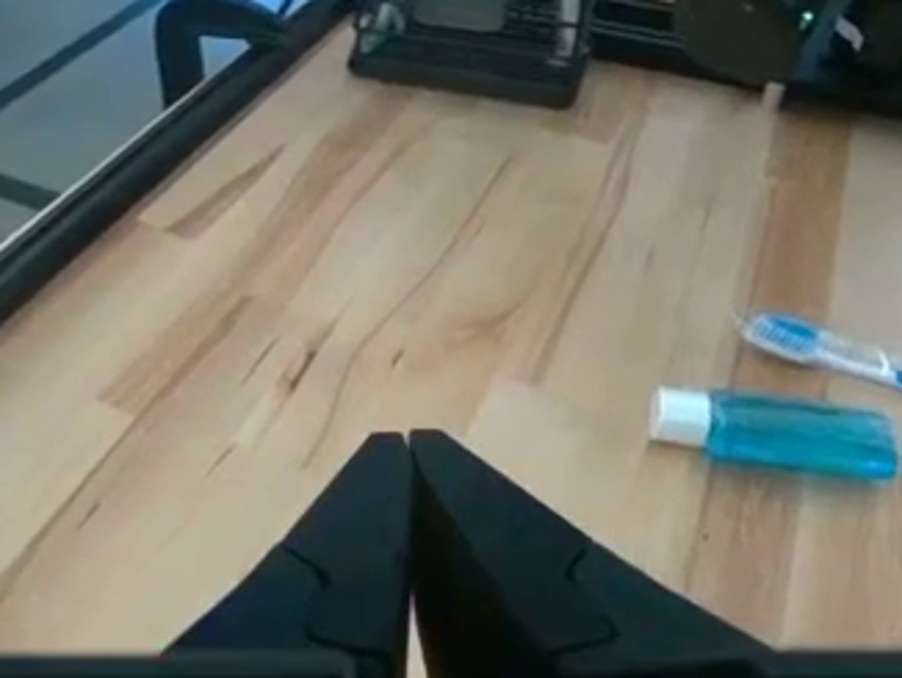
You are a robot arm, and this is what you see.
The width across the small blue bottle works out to 2.7 centimeters.
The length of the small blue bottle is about 9.0 centimeters.
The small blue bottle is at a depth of 35.5 centimeters.
